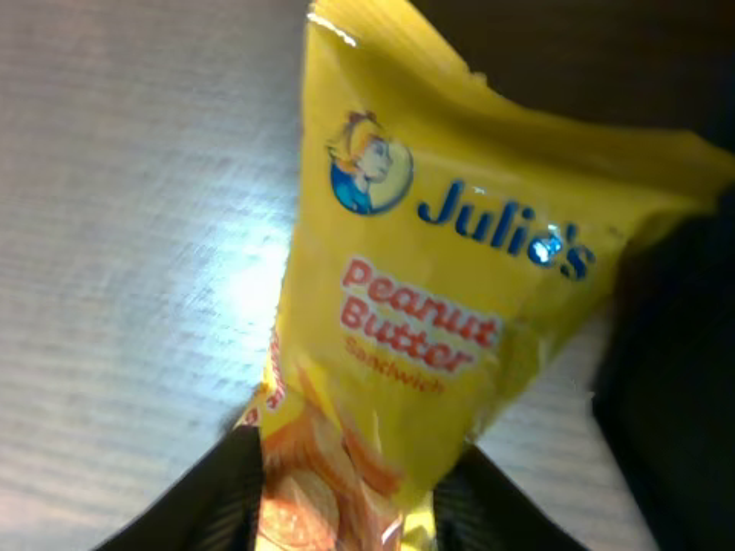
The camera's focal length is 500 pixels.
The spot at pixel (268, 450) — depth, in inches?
3.5 inches
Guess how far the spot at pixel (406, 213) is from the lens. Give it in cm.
7.1 centimetres
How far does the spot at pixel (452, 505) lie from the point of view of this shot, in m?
0.077 metres
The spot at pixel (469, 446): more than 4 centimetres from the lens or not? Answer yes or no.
Yes
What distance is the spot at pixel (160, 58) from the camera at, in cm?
9.0 centimetres
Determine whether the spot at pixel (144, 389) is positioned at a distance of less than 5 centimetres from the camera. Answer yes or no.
No
